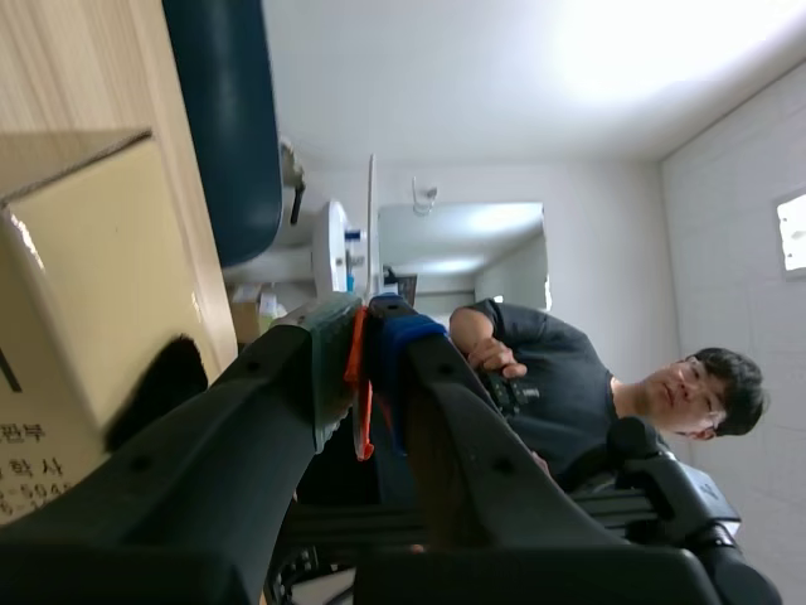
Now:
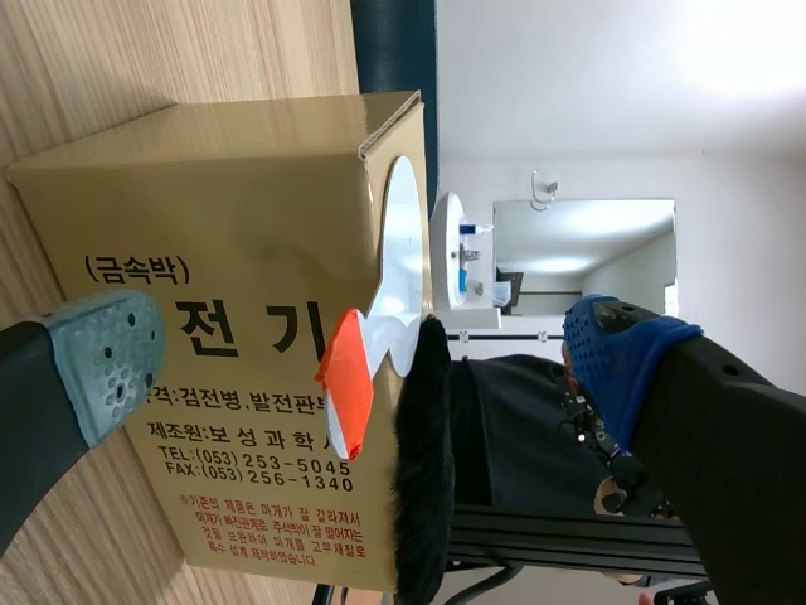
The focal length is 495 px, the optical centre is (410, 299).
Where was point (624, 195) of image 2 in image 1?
[498, 199]
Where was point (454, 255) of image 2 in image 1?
[339, 262]
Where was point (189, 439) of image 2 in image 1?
out of view
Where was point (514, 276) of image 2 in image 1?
[408, 279]
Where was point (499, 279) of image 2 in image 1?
[389, 282]
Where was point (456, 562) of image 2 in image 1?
[334, 566]
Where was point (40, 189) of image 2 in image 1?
out of view
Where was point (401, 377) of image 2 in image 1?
[113, 397]
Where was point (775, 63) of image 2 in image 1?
[611, 81]
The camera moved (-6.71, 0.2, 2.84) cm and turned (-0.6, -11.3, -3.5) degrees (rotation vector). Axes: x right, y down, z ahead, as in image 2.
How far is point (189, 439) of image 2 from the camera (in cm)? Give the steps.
Same point in image 1: out of view, so can't triangulate
Estimated depth ≈ 17.4 cm
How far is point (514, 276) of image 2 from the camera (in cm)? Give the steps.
Same point in image 1: (408, 279)
Lens distortion: small
With the camera's turn undone = (408, 279) rotated by (0.6, 11.3, 3.5) degrees = (508, 276)
Shift in x = 508 - 514 = -6 px, too small to triangulate
Estimated depth ≈ 296.2 cm
